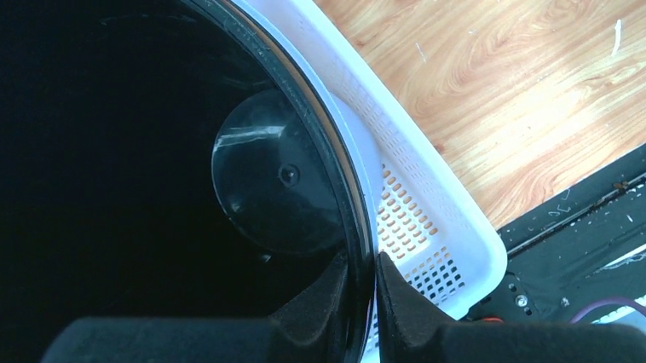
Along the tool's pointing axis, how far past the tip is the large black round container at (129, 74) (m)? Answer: Roughly 0.078 m ahead of the tips.
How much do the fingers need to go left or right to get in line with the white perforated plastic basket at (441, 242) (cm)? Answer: 8.5 cm right.
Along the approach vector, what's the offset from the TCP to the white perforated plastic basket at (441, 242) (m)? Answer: 0.158 m in the pointing direction.
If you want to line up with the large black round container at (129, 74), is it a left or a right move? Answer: I'm going with left.
